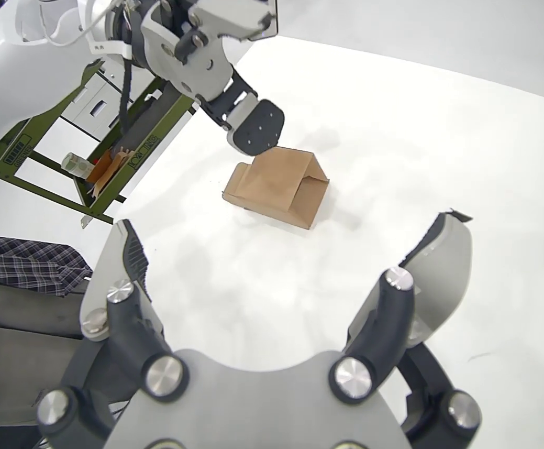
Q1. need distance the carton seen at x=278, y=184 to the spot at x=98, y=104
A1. About 188.8cm.

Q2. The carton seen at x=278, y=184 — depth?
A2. About 30.9cm.

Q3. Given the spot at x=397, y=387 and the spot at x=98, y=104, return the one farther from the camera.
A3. The spot at x=98, y=104.

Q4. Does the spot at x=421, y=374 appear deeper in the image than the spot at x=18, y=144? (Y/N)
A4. N.

